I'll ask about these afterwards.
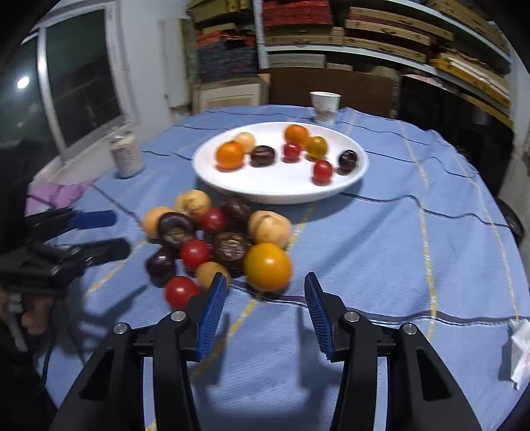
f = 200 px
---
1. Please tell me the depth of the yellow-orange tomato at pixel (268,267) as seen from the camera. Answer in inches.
Relative to the camera, the yellow-orange tomato at pixel (268,267) sits at a depth of 5.8 inches.
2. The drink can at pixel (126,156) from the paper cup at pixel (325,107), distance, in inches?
The segment joining the drink can at pixel (126,156) and the paper cup at pixel (325,107) has a length of 18.3 inches.
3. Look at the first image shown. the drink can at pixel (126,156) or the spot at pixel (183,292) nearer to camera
Of the drink can at pixel (126,156) and the spot at pixel (183,292), nearest the camera position is the spot at pixel (183,292).
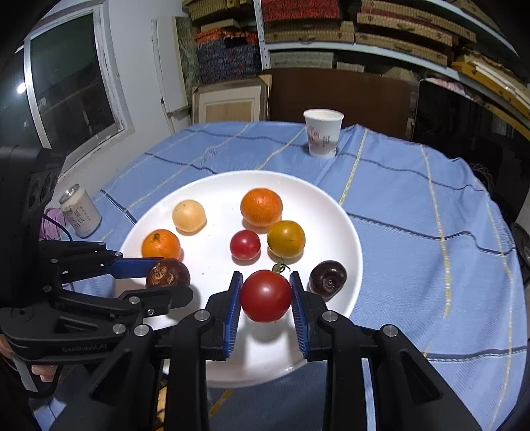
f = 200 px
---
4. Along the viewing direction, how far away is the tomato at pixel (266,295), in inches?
The camera sees the tomato at pixel (266,295) at a depth of 4.0 inches.
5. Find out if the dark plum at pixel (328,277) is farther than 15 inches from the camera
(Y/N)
N
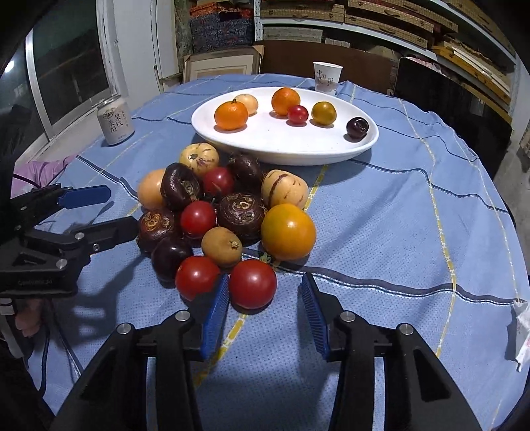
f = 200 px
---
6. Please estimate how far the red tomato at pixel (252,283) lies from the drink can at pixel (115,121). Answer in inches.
The 3D distance between the red tomato at pixel (252,283) and the drink can at pixel (115,121) comes to 14.8 inches.
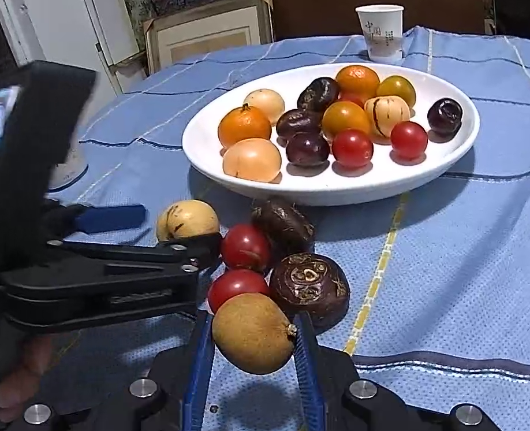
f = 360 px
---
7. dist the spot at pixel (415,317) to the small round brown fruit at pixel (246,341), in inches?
Straight-line distance, the spot at pixel (415,317) to the small round brown fruit at pixel (246,341): 3.9 inches.
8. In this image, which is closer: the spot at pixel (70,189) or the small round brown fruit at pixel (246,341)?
Of the two, the spot at pixel (70,189) and the small round brown fruit at pixel (246,341), the one nearest the camera is the small round brown fruit at pixel (246,341).
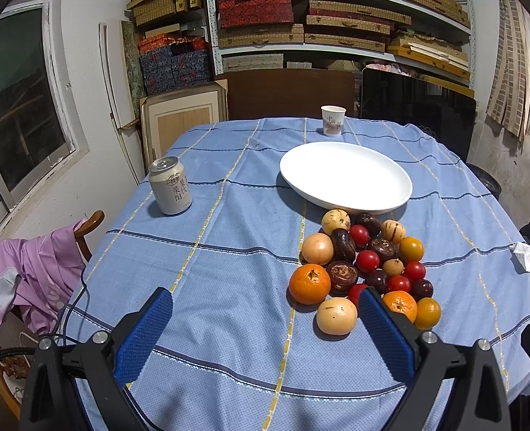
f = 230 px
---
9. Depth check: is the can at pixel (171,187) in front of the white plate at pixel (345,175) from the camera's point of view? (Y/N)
Y
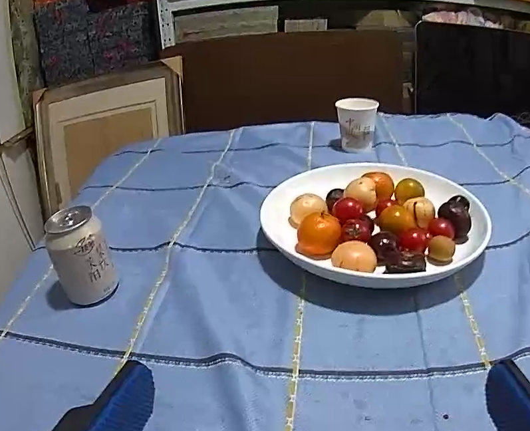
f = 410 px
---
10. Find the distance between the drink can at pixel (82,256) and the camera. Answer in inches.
From the viewpoint of this photo, the drink can at pixel (82,256) is 14.7 inches away.
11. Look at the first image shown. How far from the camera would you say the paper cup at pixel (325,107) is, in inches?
Relative to the camera, the paper cup at pixel (325,107) sits at a depth of 16.9 inches.
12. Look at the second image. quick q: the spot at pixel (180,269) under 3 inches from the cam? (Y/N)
N
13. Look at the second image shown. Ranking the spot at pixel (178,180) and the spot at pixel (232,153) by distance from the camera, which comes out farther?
Between the spot at pixel (232,153) and the spot at pixel (178,180), the one that lies farther from the camera is the spot at pixel (232,153).
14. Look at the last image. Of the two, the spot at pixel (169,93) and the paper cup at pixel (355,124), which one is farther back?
Between the spot at pixel (169,93) and the paper cup at pixel (355,124), the more distant from the lens is the spot at pixel (169,93).
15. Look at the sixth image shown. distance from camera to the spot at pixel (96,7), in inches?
Relative to the camera, the spot at pixel (96,7) sits at a depth of 57.6 inches.
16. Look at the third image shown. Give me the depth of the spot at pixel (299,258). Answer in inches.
The camera is separated from the spot at pixel (299,258) by 5.2 inches.
